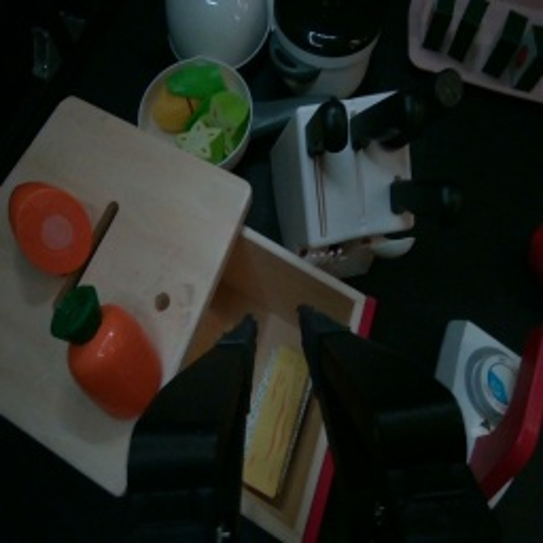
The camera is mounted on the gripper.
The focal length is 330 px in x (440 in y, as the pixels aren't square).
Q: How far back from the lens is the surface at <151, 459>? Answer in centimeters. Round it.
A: 7 centimeters
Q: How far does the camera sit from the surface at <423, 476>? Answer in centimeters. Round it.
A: 7 centimeters
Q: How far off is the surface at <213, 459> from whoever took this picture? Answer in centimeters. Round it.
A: 7 centimeters
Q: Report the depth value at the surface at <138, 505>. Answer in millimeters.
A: 69 millimeters
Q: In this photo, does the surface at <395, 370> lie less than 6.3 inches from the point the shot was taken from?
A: Yes
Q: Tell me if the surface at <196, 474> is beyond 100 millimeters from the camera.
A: No
